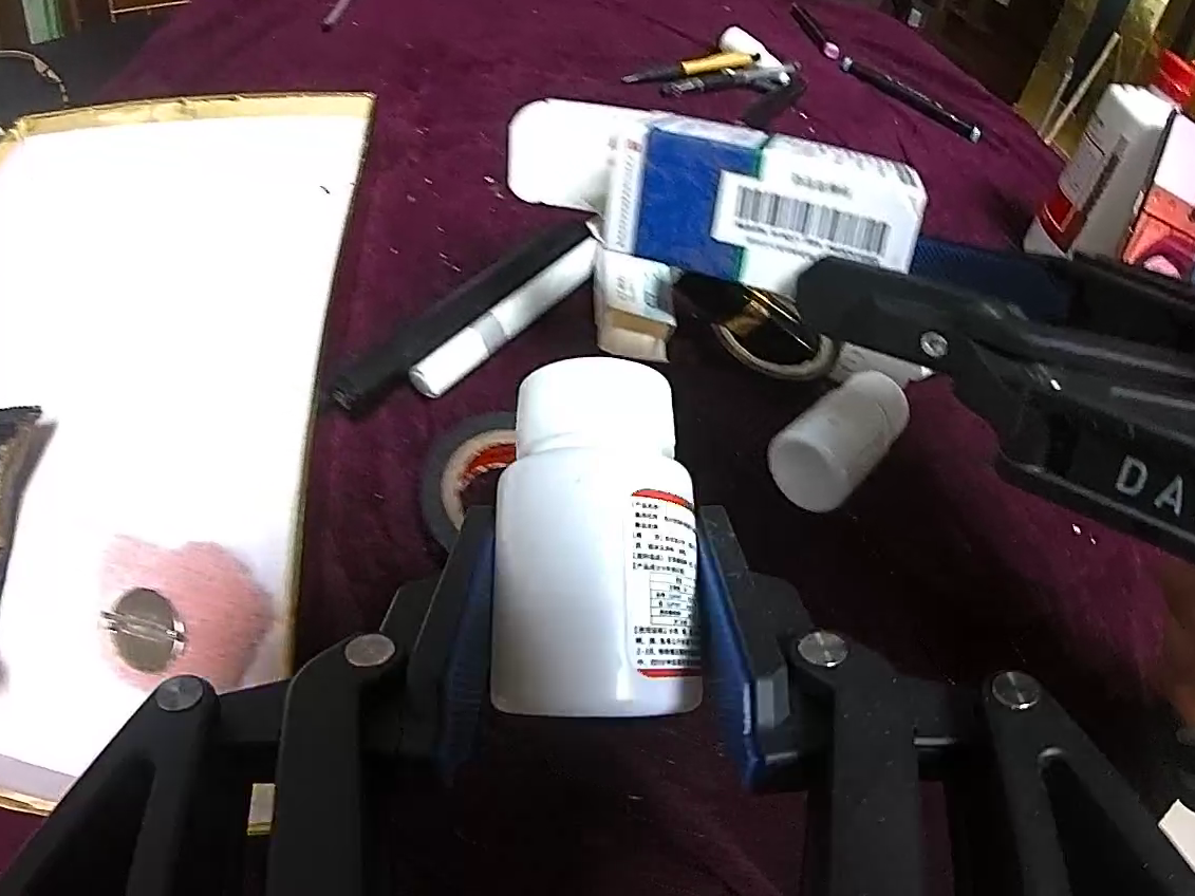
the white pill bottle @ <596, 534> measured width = 3.3 centimeters
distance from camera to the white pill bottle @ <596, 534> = 9.6 centimeters
